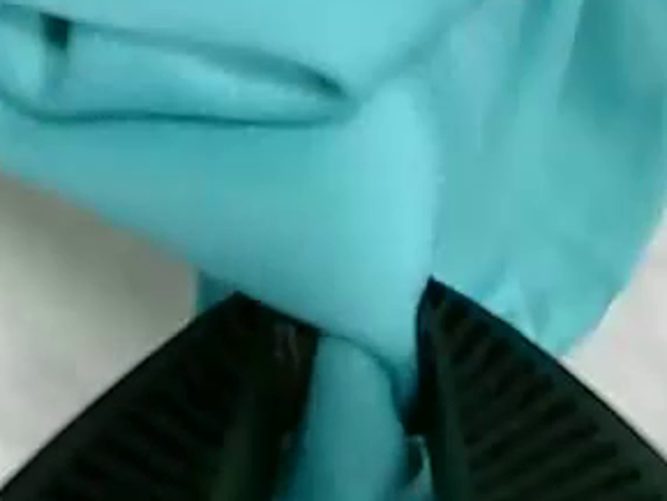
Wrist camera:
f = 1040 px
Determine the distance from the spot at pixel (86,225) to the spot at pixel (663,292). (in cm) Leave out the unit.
10.6
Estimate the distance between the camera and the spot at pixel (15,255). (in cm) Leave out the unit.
19.5
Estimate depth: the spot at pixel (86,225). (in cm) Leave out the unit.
19.2
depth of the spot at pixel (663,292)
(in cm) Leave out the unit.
19.1
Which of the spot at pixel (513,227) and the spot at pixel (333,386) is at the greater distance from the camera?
spot at pixel (513,227)
